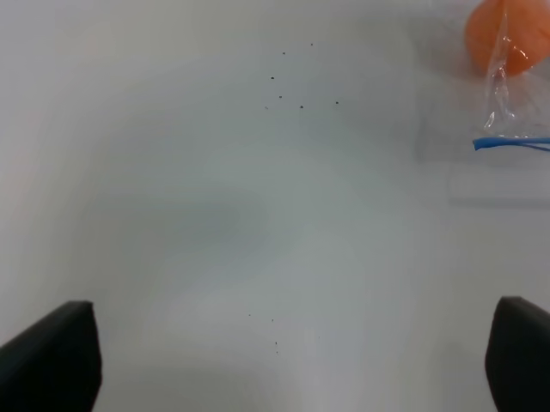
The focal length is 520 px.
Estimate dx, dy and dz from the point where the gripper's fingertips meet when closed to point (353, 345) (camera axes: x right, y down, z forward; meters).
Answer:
(0.046, 0.060, 0.224)

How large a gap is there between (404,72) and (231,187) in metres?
0.208

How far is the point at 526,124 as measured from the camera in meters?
0.461

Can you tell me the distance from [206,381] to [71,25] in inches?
16.01

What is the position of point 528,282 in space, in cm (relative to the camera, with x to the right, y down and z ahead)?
(17.6, 5.2, 37.3)

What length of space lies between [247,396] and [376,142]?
0.238m

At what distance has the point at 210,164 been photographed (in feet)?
1.446

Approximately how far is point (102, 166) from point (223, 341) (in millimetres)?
189

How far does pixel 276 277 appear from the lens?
0.379m

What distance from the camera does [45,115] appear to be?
0.474 metres

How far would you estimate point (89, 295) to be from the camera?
374 millimetres

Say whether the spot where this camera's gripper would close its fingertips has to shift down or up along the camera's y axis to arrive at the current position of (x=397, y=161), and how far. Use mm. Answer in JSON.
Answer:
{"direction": "up", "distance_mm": 70}

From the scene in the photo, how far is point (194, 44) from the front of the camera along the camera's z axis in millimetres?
528

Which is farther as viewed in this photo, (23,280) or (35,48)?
(35,48)

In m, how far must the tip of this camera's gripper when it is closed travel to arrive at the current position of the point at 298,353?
0.231

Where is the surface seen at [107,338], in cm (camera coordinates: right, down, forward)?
(-3.5, 2.6, 10.6)

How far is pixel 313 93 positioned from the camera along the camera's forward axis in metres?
0.486

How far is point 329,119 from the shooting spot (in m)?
0.467

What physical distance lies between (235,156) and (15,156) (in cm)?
18.6

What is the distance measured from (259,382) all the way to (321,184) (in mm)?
167

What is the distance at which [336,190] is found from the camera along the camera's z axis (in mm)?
424

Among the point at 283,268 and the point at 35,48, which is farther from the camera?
the point at 35,48

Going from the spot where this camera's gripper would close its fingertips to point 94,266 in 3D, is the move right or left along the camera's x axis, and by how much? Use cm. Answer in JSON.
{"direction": "left", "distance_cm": 14.1}

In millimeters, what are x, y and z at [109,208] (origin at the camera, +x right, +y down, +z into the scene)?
(-136, -1, 418)

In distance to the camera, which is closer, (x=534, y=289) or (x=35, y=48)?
(x=534, y=289)
